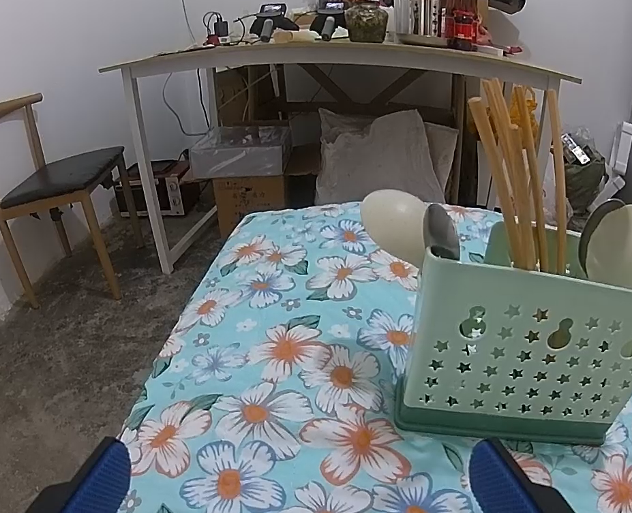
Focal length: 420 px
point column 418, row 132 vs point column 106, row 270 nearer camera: point column 106, row 270
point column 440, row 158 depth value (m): 1.53
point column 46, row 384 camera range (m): 0.95
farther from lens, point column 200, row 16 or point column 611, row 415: point column 200, row 16
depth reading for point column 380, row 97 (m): 1.87
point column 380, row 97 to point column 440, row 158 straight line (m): 0.53
